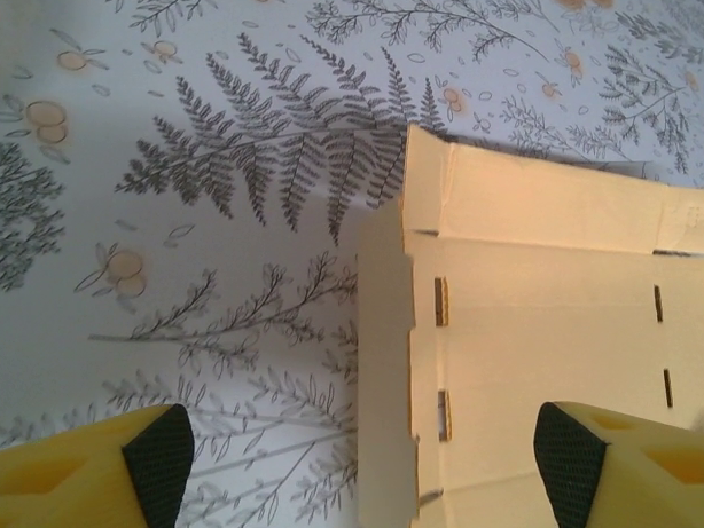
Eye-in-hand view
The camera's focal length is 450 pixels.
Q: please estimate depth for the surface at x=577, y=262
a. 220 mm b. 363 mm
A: a. 220 mm
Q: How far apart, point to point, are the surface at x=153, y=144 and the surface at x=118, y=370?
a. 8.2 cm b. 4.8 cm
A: a. 8.2 cm
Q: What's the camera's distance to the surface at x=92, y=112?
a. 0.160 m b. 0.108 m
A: a. 0.160 m
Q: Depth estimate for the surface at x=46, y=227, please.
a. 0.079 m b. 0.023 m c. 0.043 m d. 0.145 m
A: d. 0.145 m
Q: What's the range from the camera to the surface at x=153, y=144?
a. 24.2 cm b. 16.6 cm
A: b. 16.6 cm
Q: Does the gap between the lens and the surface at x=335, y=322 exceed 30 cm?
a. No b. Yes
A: a. No
